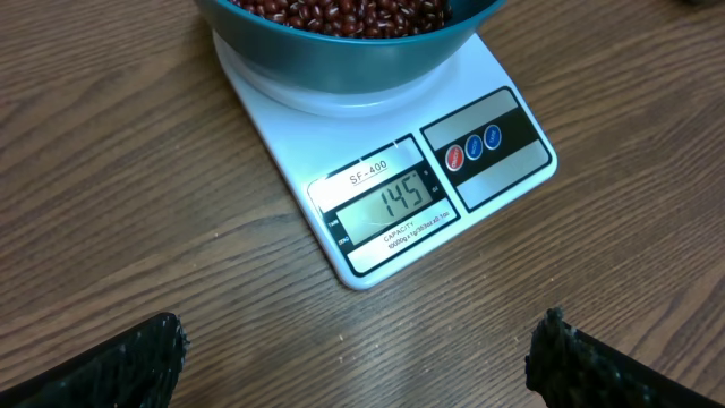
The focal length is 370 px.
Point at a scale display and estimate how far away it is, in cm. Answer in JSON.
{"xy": [391, 203], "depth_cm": 20.1}
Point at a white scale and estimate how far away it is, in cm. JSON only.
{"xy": [403, 159], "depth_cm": 20.6}
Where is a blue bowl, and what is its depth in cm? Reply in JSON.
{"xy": [308, 60], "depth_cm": 14.2}
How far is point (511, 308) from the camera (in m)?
0.210
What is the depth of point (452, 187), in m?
0.209
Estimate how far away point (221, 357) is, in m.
0.184
